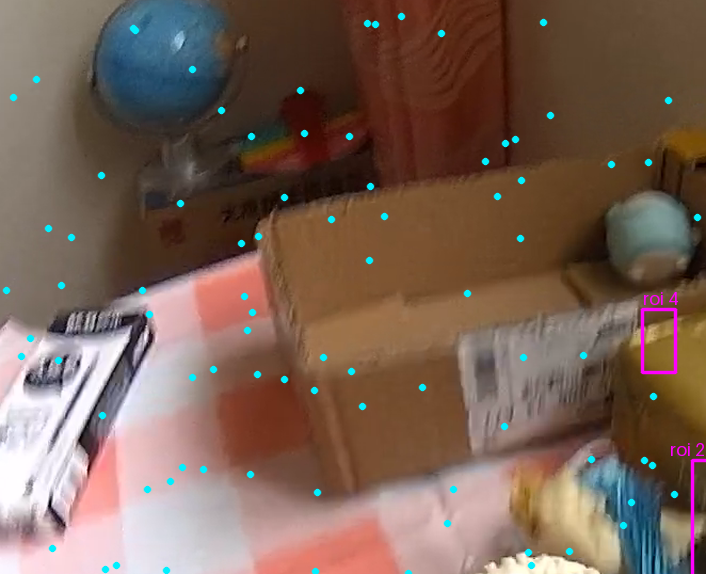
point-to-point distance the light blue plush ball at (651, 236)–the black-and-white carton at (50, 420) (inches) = 12.7
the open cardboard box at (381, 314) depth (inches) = 16.8
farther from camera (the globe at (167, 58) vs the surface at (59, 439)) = globe at (167, 58)
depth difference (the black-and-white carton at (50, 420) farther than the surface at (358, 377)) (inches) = 3.8
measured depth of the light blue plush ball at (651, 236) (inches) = 15.3
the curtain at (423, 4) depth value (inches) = 33.9
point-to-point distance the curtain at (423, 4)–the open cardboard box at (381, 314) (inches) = 21.7
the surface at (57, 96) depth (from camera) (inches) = 46.6
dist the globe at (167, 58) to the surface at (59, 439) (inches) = 29.8
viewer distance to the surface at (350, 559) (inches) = 11.9
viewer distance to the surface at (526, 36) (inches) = 34.7
